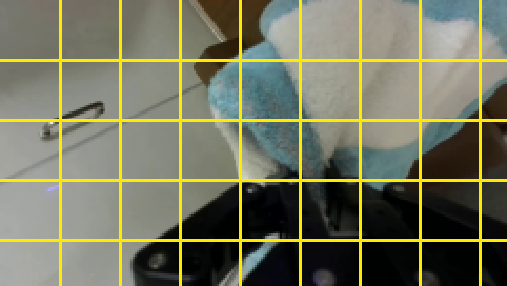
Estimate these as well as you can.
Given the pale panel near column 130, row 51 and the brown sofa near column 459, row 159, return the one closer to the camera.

the brown sofa

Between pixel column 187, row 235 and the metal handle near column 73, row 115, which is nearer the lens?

pixel column 187, row 235

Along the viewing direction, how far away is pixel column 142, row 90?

1324 millimetres

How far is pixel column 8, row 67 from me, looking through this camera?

1045 millimetres

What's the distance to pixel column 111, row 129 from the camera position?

1167 millimetres

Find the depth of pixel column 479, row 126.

703 millimetres

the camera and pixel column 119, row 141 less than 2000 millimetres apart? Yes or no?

yes

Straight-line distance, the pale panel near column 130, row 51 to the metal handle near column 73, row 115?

474 millimetres

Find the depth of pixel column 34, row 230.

905 millimetres

